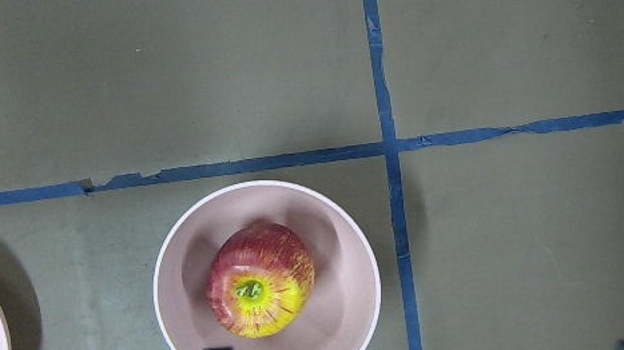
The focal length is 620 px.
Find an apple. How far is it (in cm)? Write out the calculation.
Pixel: (262, 269)
Endpoints: (261, 223), (261, 337)
Apparent size = 337 − 223 = 114 px
Real size ≈ 7.5 cm
Distance from the camera = focal length × real size / apparent size = 620 × 7.5 / 114 = 40.8 cm
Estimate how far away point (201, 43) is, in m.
0.46
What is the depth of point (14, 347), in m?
0.48
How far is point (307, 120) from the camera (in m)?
0.46
